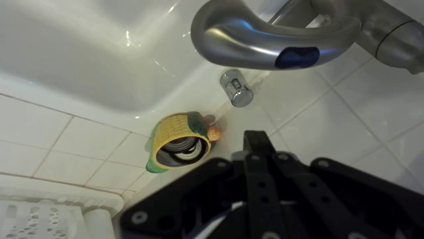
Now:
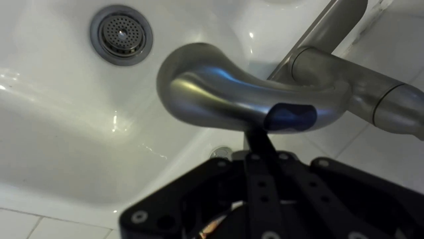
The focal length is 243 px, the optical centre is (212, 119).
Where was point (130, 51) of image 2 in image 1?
out of view
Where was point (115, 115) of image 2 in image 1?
[127, 30]
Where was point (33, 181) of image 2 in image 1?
[63, 86]
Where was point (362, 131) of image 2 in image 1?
[364, 64]
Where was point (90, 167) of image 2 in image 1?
[109, 78]
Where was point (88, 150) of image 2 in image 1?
[105, 63]
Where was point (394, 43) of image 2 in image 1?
out of view
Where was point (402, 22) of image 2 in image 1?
out of view
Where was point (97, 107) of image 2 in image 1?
[111, 19]
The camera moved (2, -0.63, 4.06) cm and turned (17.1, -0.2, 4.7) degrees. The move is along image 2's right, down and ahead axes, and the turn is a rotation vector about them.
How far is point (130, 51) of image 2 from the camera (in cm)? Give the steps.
Same point in image 1: out of view, so can't triangulate
Depth ≈ 48.6 cm
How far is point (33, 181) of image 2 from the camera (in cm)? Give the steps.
Same point in image 1: (63, 86)
Lens distortion: small
Corrected for the turn = (63, 86) rotated by (-17.1, 0.2, -4.7) degrees = (63, 172)
Disparity in x = 63 - 33 = 30 px
Pixels from centre = 63 - 212 = -149 px
Depth = (focal length * move right - pixels from centre * move ahead) / disparity = (243 * 2 - (-149) * 4.06) / 30 = (486 - (-604.94)) / 30 = 1090.94 / 30 = 36.4 cm
